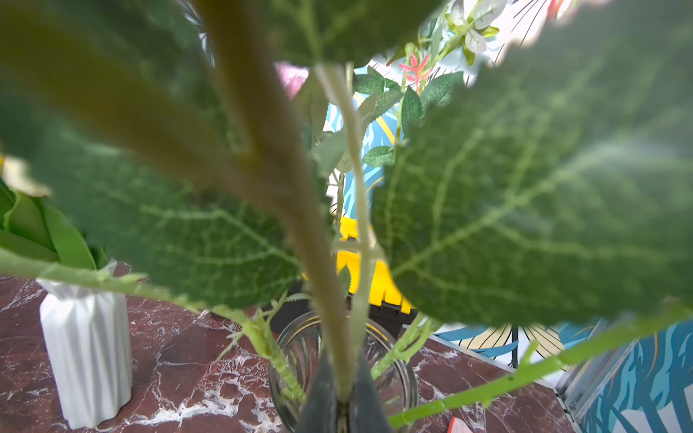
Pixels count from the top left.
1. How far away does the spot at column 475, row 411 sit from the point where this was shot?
391 mm
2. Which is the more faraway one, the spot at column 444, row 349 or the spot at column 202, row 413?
the spot at column 444, row 349
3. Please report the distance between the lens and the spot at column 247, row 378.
358 mm
